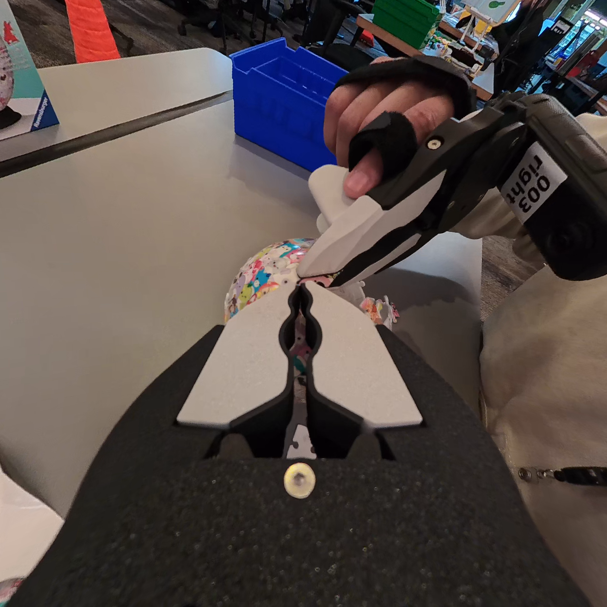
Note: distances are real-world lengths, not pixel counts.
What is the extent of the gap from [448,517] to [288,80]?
68.4cm

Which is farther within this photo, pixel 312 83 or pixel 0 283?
pixel 312 83

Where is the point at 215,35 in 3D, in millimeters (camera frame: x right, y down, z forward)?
(-823, -2514, 2389)

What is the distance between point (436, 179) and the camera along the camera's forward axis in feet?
0.433

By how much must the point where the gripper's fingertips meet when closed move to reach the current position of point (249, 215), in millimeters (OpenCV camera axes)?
(-73, -111, 207)

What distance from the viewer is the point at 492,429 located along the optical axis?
0.899 ft

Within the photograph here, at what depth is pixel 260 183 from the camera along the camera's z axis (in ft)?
1.296

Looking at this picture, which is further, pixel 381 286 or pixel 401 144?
pixel 381 286

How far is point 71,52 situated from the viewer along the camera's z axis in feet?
5.215

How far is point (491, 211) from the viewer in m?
0.294

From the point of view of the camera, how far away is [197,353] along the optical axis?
8.3cm

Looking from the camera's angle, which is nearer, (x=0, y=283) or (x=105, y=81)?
(x=0, y=283)

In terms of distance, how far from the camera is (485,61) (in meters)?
1.474

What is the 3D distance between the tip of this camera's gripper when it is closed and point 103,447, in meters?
0.105

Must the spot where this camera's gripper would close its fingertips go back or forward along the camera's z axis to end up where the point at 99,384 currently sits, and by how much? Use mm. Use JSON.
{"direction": "forward", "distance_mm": 57}

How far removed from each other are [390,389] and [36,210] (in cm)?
37.3

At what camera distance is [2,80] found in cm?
26.9

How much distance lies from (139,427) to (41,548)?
0.605 feet

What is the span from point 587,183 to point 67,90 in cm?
60.0

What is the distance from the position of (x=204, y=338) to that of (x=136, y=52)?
9.181 feet

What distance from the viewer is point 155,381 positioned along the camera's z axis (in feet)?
0.242

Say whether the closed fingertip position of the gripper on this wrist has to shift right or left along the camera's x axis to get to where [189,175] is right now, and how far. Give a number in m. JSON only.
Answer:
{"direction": "left", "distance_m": 0.158}

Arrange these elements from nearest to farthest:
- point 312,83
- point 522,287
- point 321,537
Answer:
point 321,537, point 522,287, point 312,83

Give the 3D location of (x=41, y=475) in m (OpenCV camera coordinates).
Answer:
(-0.170, 0.112, 0.166)

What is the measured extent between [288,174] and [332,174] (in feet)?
1.031

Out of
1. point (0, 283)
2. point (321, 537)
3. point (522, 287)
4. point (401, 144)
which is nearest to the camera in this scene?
point (321, 537)

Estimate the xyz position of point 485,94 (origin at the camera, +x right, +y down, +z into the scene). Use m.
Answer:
(0.875, -1.003, 1.223)
